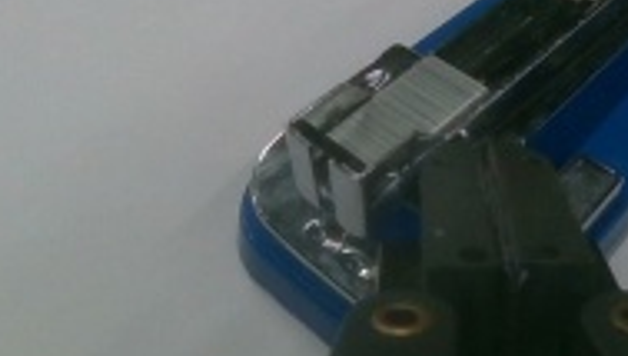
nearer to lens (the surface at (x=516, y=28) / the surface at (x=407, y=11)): surface at (x=516, y=28)
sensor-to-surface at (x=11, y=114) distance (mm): 169
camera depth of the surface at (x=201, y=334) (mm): 129
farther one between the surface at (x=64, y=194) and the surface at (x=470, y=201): surface at (x=64, y=194)
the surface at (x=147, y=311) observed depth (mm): 134
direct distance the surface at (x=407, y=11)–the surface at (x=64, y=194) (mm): 87
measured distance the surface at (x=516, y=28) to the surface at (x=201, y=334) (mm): 76
